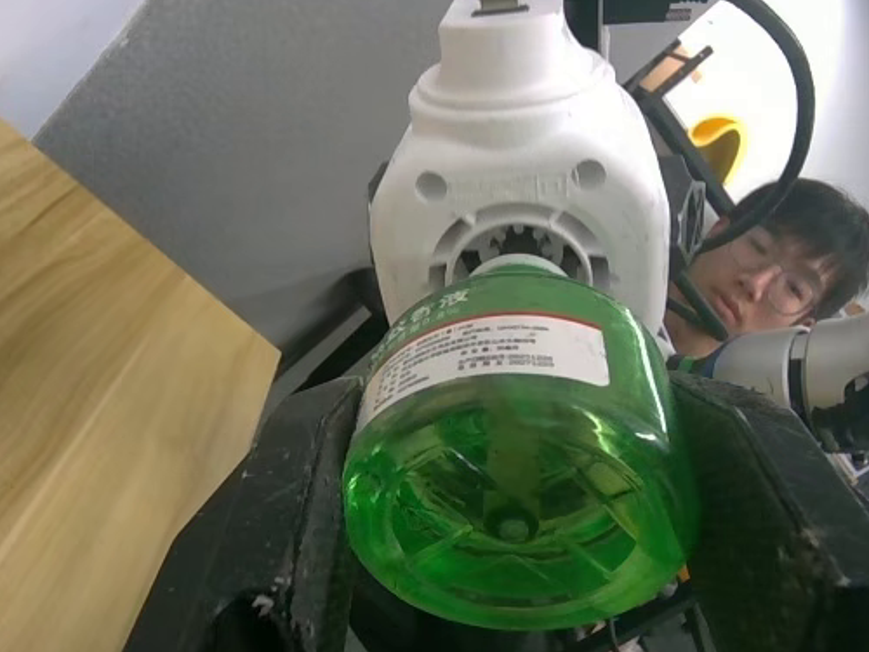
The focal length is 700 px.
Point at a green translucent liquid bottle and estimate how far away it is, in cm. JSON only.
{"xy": [518, 496], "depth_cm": 8.0}
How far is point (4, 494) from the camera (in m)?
0.332
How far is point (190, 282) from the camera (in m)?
0.580
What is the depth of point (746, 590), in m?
0.070
